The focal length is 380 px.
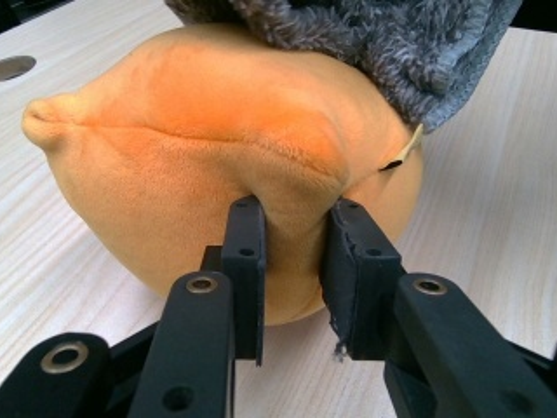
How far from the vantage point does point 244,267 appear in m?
0.074

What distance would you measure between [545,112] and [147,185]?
269mm

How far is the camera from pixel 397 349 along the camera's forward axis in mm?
74

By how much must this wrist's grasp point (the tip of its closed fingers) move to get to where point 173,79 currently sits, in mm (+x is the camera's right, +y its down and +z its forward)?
(-37, -48, 2)

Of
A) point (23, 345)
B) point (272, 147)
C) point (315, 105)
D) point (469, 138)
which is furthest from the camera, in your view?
point (469, 138)

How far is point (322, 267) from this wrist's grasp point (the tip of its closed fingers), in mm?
17

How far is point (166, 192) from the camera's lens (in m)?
0.103

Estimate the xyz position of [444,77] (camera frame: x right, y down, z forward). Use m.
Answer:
(0.055, -0.044, 0.128)

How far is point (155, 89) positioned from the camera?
0.382 ft

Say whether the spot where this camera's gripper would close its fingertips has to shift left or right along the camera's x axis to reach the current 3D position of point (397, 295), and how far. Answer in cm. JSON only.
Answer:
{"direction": "right", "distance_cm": 1.8}

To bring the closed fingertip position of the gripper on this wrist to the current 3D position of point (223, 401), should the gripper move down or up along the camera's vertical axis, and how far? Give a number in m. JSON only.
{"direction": "down", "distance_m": 0.016}

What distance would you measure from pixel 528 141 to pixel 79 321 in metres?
0.273

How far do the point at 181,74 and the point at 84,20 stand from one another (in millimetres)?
383

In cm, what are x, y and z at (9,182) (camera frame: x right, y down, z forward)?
(-17.1, -1.7, 23.1)

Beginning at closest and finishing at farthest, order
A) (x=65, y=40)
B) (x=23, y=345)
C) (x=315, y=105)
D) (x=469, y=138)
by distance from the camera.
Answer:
(x=315, y=105) → (x=23, y=345) → (x=469, y=138) → (x=65, y=40)

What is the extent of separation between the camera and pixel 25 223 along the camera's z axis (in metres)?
0.207

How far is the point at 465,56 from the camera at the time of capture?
13.0cm

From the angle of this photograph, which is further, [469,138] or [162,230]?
[469,138]

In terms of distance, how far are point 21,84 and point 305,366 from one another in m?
0.335

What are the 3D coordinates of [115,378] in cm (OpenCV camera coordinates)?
(-2.7, 2.9, 6.2)

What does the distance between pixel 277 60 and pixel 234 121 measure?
0.084 ft

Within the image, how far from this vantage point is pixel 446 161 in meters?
0.231

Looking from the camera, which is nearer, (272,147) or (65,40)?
(272,147)

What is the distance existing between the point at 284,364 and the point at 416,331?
0.333ft

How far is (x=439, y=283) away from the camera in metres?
0.072

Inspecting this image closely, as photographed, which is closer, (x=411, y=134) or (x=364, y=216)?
(x=364, y=216)

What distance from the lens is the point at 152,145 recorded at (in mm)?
116
